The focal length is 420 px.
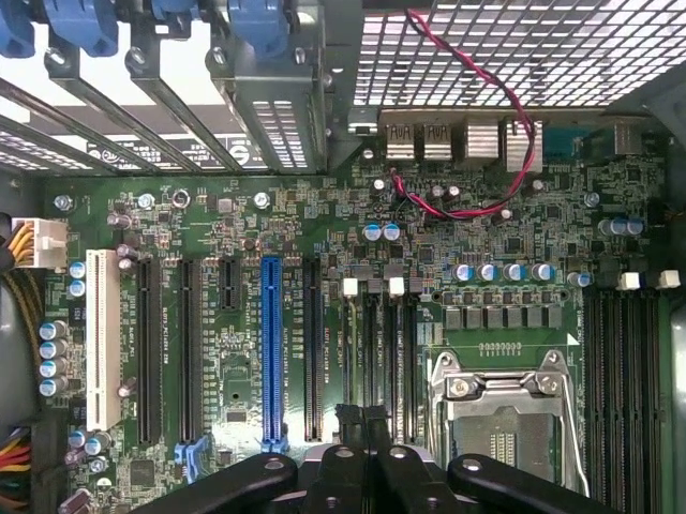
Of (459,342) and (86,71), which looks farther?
(459,342)

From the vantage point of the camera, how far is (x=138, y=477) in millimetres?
212

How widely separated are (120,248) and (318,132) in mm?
117

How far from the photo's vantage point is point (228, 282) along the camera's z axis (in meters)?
0.209

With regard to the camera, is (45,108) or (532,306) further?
(532,306)

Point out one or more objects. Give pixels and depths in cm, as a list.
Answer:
- motherboard (214, 353): 21.5 cm
- CPU socket (505, 412): 21.5 cm

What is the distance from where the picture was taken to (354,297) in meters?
0.214

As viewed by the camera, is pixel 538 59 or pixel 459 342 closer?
pixel 538 59

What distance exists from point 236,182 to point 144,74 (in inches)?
4.28

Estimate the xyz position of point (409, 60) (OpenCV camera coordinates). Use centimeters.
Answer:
(2.3, -6.7, 14.0)

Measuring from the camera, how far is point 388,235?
20.8cm

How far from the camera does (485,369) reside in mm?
217

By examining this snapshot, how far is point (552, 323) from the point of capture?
213 millimetres

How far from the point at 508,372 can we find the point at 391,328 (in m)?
0.064

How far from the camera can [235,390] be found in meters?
0.215

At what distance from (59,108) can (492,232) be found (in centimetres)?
19.1

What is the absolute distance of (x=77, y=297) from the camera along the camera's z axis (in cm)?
21.1

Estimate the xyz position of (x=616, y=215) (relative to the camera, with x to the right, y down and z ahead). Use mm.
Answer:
(146, -25, 222)
